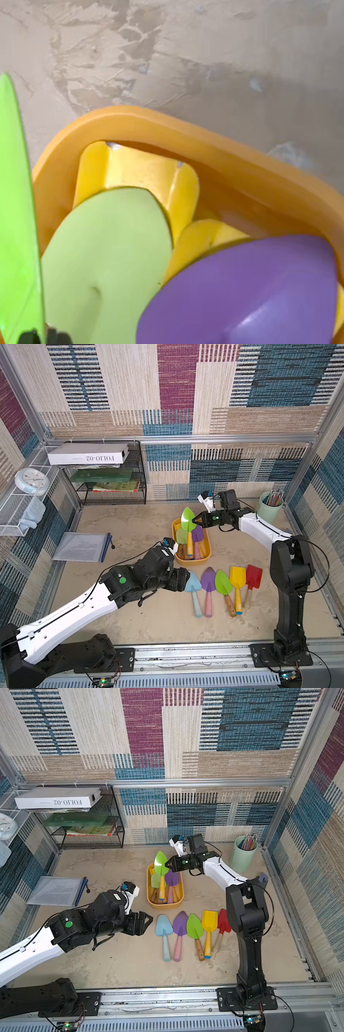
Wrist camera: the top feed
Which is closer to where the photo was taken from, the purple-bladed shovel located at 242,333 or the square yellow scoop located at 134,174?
the purple-bladed shovel
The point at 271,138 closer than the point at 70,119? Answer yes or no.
yes
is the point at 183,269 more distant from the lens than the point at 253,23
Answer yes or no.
no
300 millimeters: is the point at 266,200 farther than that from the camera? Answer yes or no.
no
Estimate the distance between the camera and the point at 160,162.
214 millimeters
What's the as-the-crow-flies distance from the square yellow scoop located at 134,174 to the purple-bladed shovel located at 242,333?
89 millimeters
